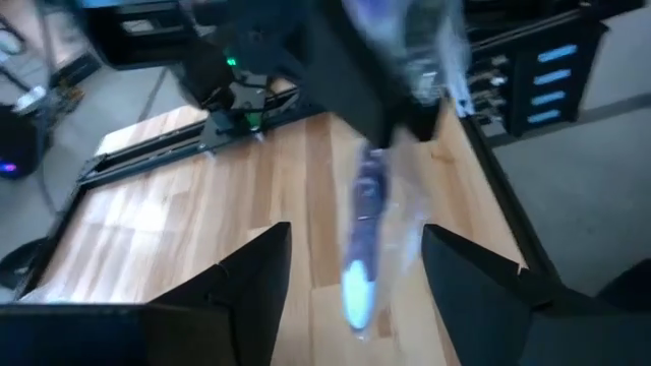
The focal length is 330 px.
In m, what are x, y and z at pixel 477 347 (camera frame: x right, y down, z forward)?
(0.034, 0.037, 0.075)

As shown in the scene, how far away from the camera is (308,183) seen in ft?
1.570

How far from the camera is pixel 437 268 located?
94 mm

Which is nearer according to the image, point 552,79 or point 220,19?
point 220,19

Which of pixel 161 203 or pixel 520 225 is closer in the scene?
pixel 520 225

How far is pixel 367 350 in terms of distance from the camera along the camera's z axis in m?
0.320

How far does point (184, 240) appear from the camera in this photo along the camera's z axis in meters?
0.498

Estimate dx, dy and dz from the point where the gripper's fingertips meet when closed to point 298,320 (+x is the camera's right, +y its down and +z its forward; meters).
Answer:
(-0.042, 0.130, 0.253)

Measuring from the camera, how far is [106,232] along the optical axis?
0.578 meters

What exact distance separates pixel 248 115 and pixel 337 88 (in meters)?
0.523

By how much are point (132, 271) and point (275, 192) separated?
0.250 meters

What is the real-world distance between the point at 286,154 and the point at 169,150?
0.261 meters

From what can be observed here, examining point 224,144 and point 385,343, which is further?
point 224,144

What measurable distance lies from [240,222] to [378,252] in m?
0.396

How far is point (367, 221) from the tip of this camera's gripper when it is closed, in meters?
0.011

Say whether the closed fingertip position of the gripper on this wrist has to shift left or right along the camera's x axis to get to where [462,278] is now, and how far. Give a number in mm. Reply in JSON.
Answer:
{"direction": "right", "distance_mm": 23}

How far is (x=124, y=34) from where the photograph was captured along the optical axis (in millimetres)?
125

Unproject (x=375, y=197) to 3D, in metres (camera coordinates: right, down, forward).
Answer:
(0.014, 0.004, 0.097)

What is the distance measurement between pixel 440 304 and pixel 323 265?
30.7 cm

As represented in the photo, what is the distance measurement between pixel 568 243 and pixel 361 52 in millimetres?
1202

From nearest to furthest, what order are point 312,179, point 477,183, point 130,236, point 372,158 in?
point 372,158 → point 477,183 → point 312,179 → point 130,236

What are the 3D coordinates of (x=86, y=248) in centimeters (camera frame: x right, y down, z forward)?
(-42.0, 11.0, 56.9)

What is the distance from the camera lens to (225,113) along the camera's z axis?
0.559 meters

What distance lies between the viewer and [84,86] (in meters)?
3.738

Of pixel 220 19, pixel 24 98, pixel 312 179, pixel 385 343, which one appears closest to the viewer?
pixel 220 19

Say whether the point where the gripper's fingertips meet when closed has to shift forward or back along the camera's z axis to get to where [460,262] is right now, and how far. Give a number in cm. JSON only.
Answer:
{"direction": "back", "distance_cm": 2.9}

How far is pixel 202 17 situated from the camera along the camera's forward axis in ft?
0.396
